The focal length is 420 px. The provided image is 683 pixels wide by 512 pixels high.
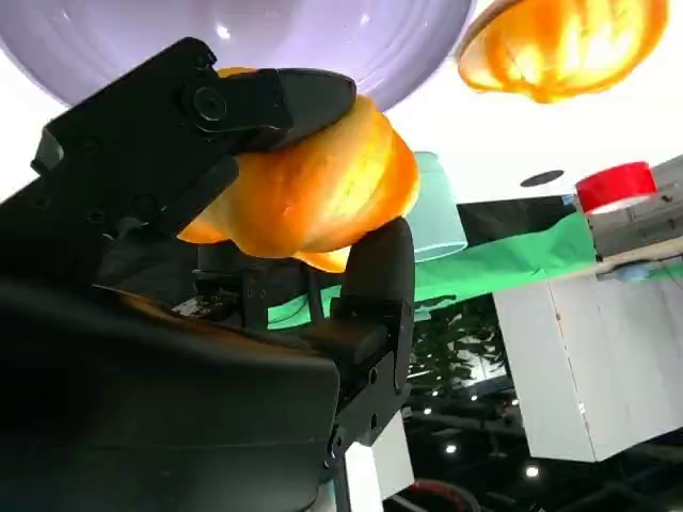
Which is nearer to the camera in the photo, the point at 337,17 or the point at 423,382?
the point at 337,17

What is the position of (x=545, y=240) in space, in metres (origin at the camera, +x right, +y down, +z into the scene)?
(0.429, -0.041, 0.873)

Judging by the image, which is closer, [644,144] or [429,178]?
[429,178]

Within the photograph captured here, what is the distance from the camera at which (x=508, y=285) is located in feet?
3.158

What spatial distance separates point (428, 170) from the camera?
0.390m

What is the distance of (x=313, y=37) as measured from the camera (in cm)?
21.0

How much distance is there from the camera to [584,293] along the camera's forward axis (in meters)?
2.165

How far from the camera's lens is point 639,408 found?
2123 millimetres

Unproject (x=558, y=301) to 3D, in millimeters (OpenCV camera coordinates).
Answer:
(1114, 213, 2134)

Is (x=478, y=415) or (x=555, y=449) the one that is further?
(x=478, y=415)

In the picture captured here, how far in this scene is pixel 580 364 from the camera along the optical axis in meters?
2.097

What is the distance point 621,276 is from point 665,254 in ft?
0.682

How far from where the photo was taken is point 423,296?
2.923ft

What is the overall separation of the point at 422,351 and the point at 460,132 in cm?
369.6

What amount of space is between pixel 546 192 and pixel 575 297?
1.824 m

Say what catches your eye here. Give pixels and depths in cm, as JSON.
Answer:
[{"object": "plate", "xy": [352, 44], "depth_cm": 21.5}]

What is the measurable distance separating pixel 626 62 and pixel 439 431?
194.38 inches

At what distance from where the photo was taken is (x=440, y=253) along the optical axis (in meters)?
0.424
